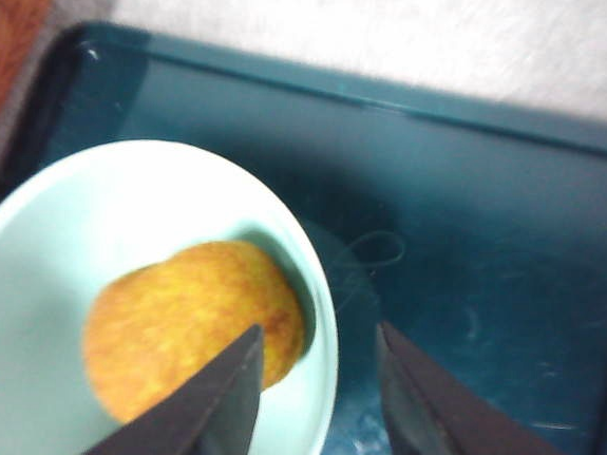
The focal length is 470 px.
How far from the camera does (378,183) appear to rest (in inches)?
7.18

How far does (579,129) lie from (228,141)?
133 mm

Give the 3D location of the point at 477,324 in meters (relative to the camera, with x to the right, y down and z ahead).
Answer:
(0.061, 0.034, 0.165)

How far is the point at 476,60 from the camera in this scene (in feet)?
0.604

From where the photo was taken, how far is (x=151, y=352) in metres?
0.138

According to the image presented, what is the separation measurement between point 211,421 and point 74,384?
4.76 inches

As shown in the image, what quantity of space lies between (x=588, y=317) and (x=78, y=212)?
0.575ft

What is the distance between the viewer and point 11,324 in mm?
163

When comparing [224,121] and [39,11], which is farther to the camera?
[39,11]

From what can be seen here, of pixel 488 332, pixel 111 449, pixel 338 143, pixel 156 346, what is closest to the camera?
pixel 111 449

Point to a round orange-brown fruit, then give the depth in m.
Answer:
[188,327], 0.138 m

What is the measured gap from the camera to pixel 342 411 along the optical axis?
0.171 meters

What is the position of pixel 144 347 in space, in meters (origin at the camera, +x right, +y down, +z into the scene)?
(-0.046, 0.035, 0.139)

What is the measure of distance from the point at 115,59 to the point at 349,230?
0.442 ft

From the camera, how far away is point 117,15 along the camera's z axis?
0.227 metres

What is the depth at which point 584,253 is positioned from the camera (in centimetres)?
16.1

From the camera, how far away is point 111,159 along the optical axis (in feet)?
0.495

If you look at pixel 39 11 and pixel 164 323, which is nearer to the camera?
pixel 164 323
